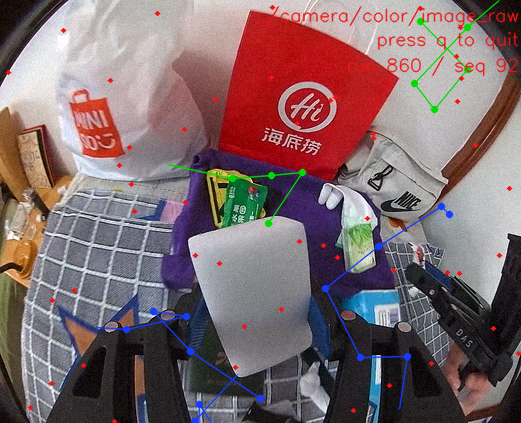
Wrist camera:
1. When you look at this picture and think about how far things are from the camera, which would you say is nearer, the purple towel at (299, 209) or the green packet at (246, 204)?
The green packet.
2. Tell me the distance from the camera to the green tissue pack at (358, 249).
29.2 cm.
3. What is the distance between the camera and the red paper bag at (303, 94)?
22.7 cm.
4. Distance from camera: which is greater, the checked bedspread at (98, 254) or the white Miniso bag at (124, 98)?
The checked bedspread.
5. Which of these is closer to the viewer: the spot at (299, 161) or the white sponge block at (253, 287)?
The white sponge block at (253, 287).
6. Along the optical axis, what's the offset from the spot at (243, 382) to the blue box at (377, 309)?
8.0 cm.
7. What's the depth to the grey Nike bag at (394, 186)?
34.9 cm.
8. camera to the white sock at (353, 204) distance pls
31.7 cm.
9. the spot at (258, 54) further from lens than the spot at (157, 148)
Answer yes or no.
No.
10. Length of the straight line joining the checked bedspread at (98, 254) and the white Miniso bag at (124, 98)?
20.1 cm.
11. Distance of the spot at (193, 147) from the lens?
28.5 cm.
